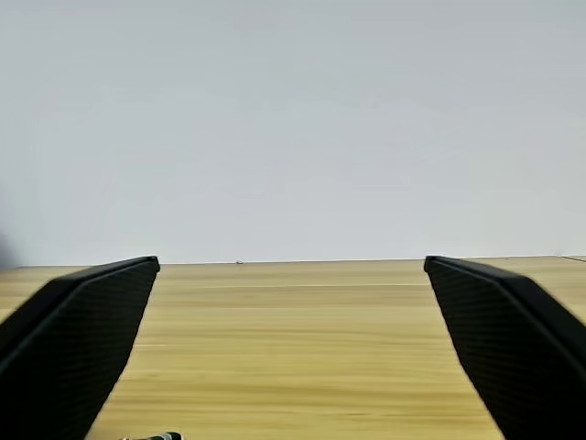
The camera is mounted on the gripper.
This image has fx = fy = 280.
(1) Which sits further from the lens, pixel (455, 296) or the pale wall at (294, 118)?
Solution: The pale wall at (294, 118)
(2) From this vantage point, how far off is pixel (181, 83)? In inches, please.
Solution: Roughly 25.4 in
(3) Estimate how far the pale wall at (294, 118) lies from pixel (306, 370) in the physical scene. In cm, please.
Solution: Roughly 54.7 cm
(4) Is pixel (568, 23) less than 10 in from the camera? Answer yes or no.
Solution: No
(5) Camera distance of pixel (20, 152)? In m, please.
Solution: Roughly 0.708 m
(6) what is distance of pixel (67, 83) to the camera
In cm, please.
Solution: Roughly 66.6 cm
